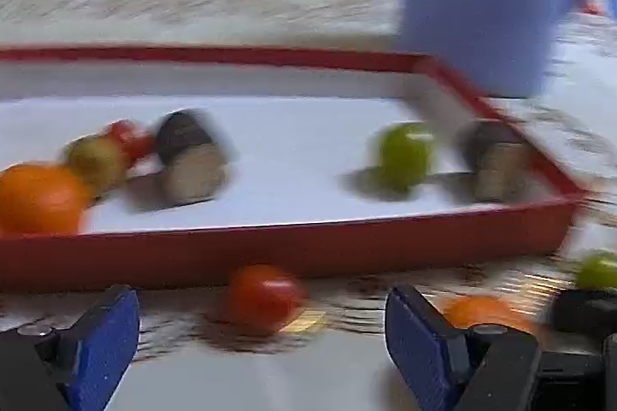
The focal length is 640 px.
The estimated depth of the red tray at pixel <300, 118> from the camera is 403 millimetres.
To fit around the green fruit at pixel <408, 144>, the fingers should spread 29 millimetres.
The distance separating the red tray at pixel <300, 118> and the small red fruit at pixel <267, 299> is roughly 192 millimetres.
